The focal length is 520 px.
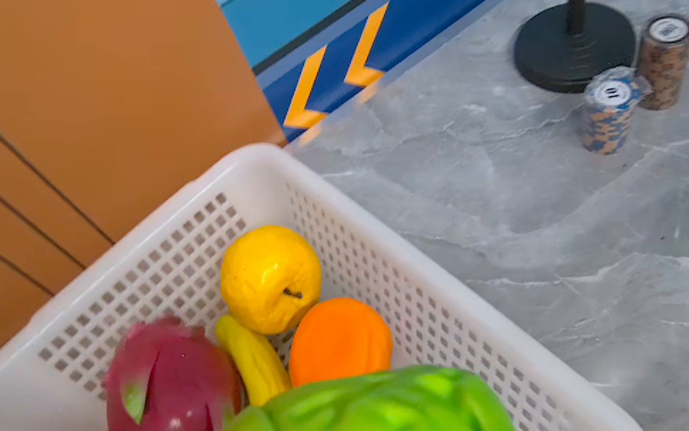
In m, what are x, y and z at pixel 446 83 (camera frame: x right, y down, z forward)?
(0.109, -0.130, 0.546)

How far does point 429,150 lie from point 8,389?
1.215 feet

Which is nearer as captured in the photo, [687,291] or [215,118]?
[687,291]

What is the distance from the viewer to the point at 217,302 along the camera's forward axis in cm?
43.7

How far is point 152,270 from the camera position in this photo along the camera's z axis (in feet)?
1.316

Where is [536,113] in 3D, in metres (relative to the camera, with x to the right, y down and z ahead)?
(0.184, -0.090, 0.486)

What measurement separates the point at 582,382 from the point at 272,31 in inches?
15.95

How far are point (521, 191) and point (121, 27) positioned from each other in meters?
0.354

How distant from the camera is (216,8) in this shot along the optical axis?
1.550 feet

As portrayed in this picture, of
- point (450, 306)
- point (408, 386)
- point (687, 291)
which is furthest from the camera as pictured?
point (687, 291)

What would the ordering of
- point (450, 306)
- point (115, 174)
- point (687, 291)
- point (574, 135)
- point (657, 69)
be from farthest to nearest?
1. point (115, 174)
2. point (574, 135)
3. point (657, 69)
4. point (687, 291)
5. point (450, 306)

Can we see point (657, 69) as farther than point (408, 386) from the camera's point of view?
Yes

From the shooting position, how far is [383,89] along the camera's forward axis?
570 mm

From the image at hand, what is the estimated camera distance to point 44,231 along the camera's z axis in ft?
1.637

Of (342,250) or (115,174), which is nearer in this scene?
(342,250)

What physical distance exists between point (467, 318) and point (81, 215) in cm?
38.9

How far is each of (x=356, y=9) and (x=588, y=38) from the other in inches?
9.17

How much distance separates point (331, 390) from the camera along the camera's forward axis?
0.307 feet

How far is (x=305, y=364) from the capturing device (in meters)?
0.346

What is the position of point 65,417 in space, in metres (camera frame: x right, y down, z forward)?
(-0.195, 0.134, 0.384)

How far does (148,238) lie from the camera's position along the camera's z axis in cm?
39.4

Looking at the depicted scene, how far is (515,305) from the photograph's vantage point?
15.28 inches

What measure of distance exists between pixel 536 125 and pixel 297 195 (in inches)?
9.44
